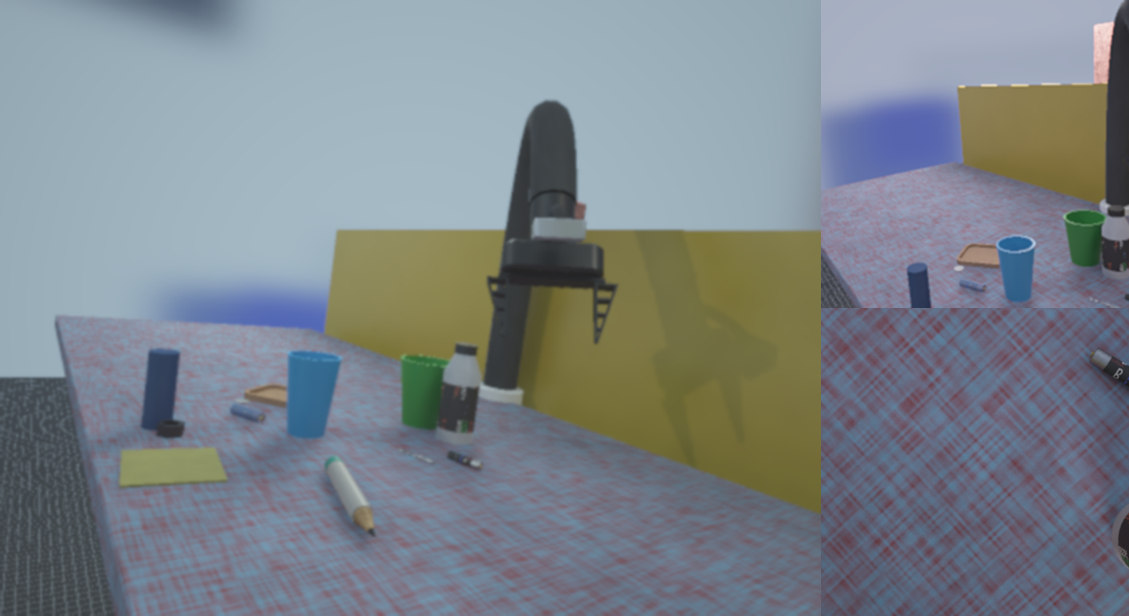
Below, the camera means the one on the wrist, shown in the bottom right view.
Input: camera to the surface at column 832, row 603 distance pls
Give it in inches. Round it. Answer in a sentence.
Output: In camera coordinates, the surface at column 832, row 603 has a depth of 11 in.
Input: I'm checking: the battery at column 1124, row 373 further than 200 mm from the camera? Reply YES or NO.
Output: YES
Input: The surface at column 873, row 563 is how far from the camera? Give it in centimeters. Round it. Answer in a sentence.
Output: Relative to the camera, the surface at column 873, row 563 sits at a depth of 27 cm.
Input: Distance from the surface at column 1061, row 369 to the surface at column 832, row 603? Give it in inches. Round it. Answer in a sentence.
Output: The direct distance between the surface at column 832, row 603 and the surface at column 1061, row 369 works out to 8 in.
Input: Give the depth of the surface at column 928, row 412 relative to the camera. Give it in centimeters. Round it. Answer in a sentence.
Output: The range from the camera to the surface at column 928, row 412 is 27 cm.
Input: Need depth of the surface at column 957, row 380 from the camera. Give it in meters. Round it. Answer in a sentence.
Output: Looking through the camera, the surface at column 957, row 380 is about 0.27 m away.
